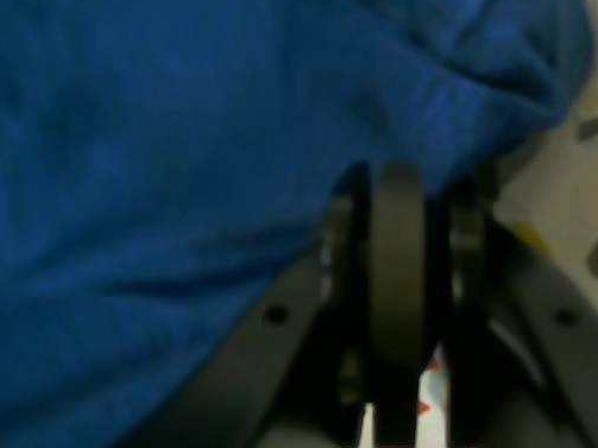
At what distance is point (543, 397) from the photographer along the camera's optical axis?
6.9 cm

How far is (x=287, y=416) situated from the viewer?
7.3 centimetres

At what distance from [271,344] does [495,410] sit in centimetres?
3.3

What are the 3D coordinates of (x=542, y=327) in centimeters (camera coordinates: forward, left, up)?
(7.7, -3.0, -1.3)

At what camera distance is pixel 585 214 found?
0.488 ft

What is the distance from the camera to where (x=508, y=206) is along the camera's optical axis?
0.159 meters

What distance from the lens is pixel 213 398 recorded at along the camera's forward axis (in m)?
0.072

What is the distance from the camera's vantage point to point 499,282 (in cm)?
8.7

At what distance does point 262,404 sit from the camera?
2.78 inches

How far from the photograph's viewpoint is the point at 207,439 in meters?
0.066

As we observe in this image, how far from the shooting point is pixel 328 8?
0.499 feet

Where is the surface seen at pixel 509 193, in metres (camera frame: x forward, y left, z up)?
(0.158, -0.053, 0.008)

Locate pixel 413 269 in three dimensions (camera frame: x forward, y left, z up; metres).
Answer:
(0.090, -0.016, -0.006)
